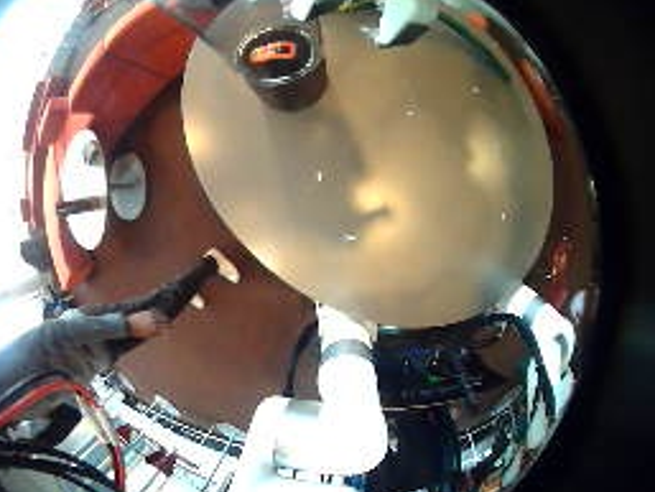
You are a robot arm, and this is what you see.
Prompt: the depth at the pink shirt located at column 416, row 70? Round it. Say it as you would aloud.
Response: pink shirt not visible

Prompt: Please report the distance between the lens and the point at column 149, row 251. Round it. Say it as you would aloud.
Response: one hundred eleven centimetres

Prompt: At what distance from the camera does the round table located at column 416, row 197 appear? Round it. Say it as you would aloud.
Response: thirty-one centimetres

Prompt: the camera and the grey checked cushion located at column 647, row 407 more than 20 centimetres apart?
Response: can't see any grey checked cushion

